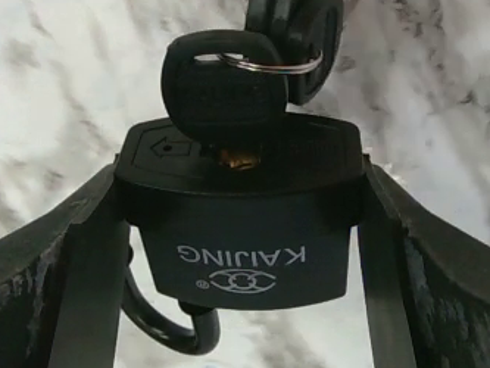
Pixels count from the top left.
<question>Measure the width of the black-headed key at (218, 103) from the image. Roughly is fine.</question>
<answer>~3 cm</answer>
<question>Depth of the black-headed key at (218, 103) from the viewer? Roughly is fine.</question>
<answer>~12 cm</answer>
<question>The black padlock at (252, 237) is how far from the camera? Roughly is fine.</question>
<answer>~13 cm</answer>
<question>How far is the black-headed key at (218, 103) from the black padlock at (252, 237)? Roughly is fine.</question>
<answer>~3 cm</answer>
